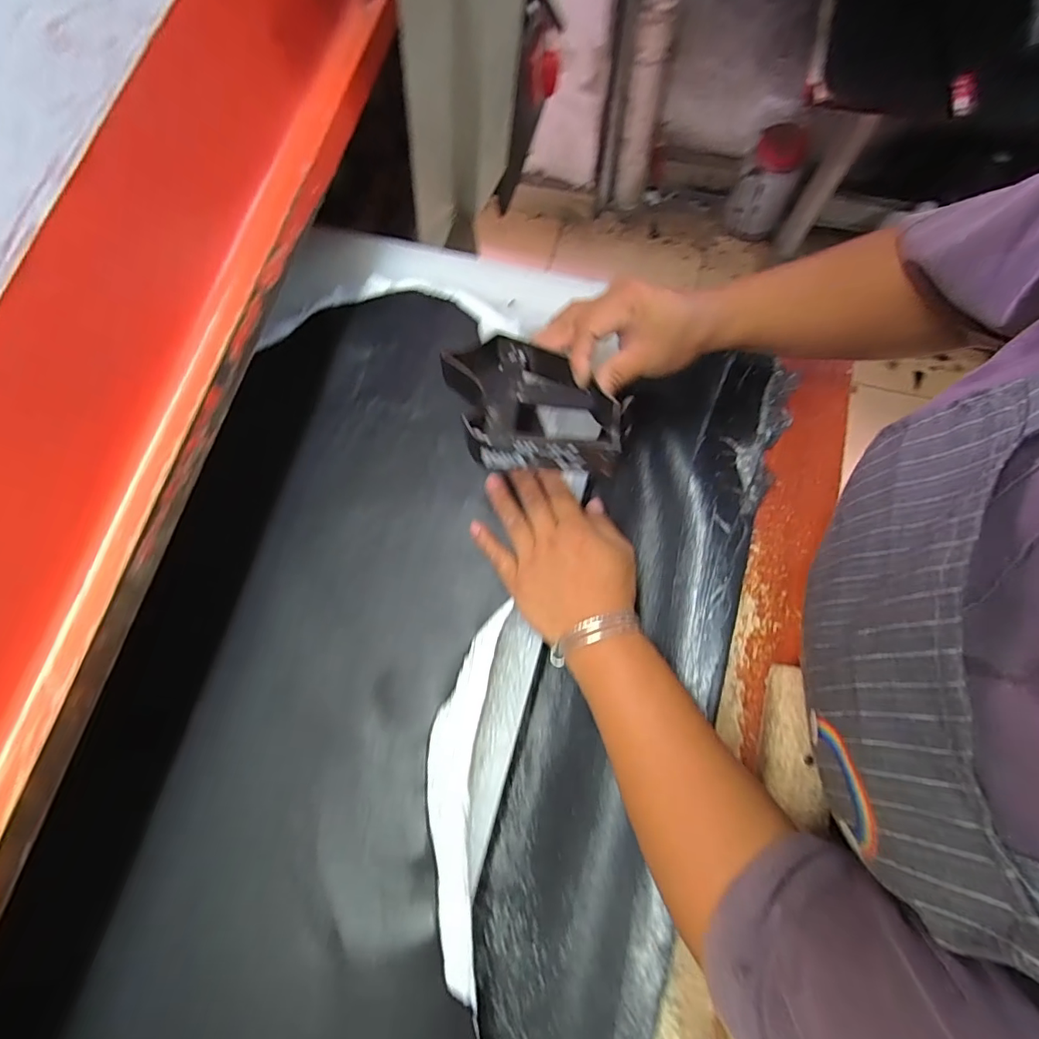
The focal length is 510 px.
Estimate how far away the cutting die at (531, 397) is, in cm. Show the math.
Opposite edges: (463, 414), (621, 414)
True size: about 11.6 cm
Size in the image = 621 - 463 = 158 px
Distance from the camera = focal length * true size / size in the image = 510 * 11.6 / 158 = 37.4 cm
